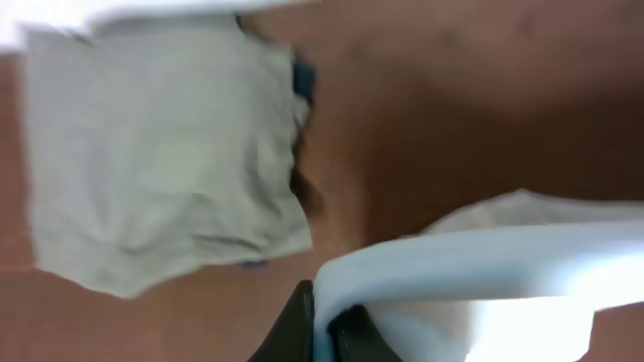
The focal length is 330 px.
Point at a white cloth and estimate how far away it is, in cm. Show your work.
Position in the image: (166, 112)
Opposite edges: (30, 163), (291, 150)
Size in the image = √((291 − 30)² + (163 − 150)²) = 261 px
Actual size ≈ 27.0 cm
Distance from the camera = focal length × actual size / size in the image = 330 × 27.0 / 261 = 34.1 cm
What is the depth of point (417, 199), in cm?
36.1
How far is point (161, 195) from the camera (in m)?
0.317
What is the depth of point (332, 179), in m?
0.383
